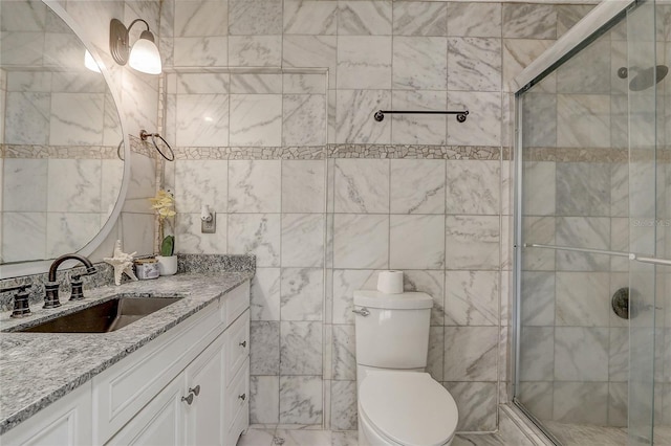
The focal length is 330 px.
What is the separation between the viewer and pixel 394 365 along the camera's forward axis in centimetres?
168

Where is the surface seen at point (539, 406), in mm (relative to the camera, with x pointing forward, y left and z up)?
(1681, -1026, -926)

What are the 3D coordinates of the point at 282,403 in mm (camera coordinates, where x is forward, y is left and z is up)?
(1942, 308, -1052)

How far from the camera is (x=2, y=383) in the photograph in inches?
22.8

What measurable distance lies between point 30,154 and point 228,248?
101cm

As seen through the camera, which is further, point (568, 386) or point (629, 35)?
point (568, 386)

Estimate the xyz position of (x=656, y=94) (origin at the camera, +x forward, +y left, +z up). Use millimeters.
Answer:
(1112, -1070, 428)

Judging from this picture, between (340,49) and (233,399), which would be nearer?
(233,399)

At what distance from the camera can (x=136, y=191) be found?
5.87ft

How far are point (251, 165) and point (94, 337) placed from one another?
1305 millimetres

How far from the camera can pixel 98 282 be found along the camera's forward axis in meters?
1.46

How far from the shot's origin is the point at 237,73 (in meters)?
1.98

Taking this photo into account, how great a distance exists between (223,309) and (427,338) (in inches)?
39.9

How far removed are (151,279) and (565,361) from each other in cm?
205

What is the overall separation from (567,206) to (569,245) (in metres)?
0.18

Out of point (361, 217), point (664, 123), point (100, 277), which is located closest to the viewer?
point (664, 123)

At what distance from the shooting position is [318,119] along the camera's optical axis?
1970mm

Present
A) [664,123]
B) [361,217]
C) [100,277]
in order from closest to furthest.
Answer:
[664,123], [100,277], [361,217]

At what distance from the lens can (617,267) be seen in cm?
130

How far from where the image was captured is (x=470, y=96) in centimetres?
192

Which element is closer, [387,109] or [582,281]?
[582,281]

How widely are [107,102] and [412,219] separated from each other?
63.9 inches

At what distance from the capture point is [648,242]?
112 cm
